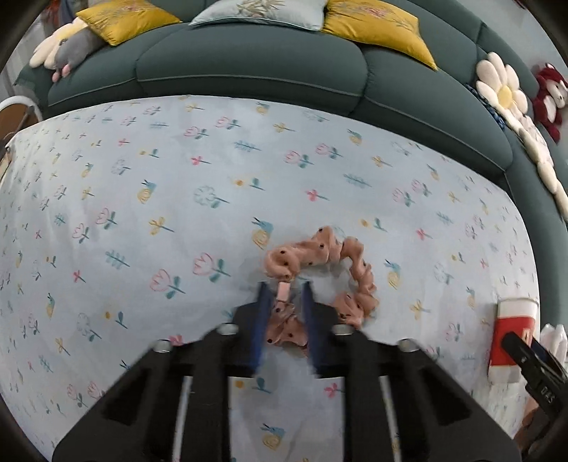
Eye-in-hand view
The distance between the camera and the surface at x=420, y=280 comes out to 14.2 cm.
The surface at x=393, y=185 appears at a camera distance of 17.7 cm.
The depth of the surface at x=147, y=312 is 11.0 cm.
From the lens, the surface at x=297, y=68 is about 44.7 cm away.
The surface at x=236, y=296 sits 12.4 cm from the camera.
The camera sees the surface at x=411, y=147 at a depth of 20.7 cm.
